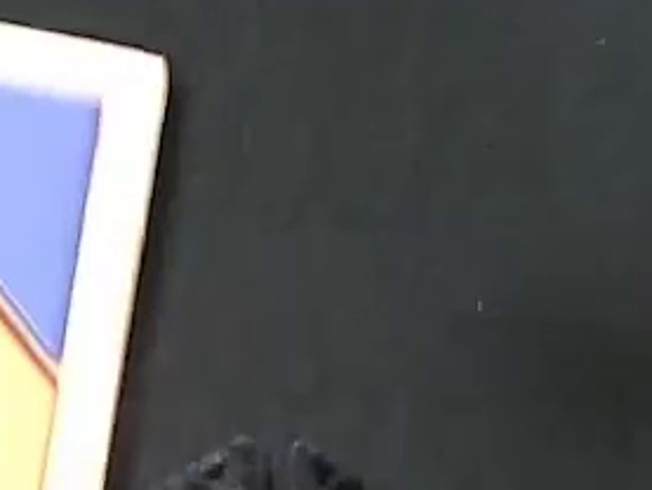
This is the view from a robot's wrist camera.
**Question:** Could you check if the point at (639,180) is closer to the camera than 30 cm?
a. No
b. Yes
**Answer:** b

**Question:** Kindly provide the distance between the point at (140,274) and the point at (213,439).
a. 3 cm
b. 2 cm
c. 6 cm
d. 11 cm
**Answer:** a

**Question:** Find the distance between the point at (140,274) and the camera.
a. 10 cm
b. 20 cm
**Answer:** b

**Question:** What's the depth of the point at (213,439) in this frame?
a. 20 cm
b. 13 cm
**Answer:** a

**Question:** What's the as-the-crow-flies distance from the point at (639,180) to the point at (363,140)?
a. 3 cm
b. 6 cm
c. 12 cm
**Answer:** b

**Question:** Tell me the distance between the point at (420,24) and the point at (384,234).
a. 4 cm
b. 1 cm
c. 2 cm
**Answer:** a

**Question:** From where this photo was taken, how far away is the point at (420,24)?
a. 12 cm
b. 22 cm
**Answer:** b

